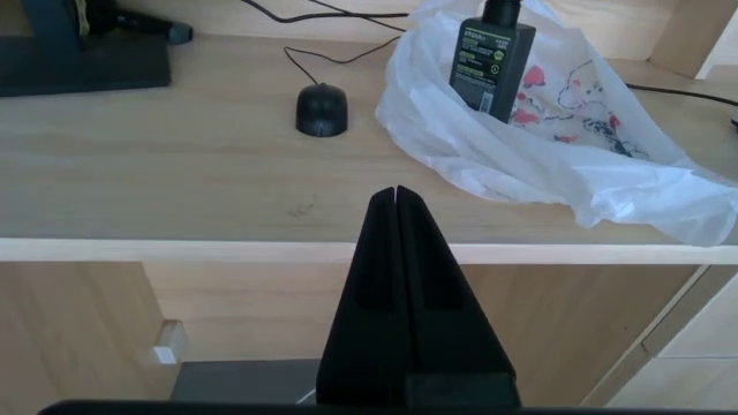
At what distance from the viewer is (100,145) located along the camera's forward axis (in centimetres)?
30.0

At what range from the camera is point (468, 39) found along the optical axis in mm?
338

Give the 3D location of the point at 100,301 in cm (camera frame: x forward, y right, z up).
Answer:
(67.0, -46.9, -15.6)

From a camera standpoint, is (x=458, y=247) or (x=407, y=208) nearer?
(x=407, y=208)

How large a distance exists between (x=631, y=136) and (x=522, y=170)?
160 mm

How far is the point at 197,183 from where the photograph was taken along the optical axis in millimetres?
271

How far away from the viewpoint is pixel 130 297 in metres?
0.769

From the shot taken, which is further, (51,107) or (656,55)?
(656,55)

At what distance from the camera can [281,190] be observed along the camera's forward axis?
0.892 ft

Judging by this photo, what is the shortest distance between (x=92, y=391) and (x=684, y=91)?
1071 mm

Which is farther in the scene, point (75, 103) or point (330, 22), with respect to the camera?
point (330, 22)

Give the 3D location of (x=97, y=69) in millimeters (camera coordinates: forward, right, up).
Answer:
(393, -280, 154)

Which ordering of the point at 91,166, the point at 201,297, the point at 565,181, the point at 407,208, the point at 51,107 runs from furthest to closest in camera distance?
the point at 201,297, the point at 51,107, the point at 91,166, the point at 565,181, the point at 407,208

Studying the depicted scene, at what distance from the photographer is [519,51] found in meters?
0.322

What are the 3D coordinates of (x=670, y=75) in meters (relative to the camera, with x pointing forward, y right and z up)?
(0.589, 0.500, 0.226)

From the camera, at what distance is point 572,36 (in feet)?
1.339

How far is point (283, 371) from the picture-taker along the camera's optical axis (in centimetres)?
103.3

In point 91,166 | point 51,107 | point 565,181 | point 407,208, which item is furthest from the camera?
point 51,107

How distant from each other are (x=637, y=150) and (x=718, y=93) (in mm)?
372

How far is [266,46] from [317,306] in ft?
2.085

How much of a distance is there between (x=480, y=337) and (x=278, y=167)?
0.820ft

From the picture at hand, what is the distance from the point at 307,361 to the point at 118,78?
87.9 cm

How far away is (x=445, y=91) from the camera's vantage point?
0.293 meters
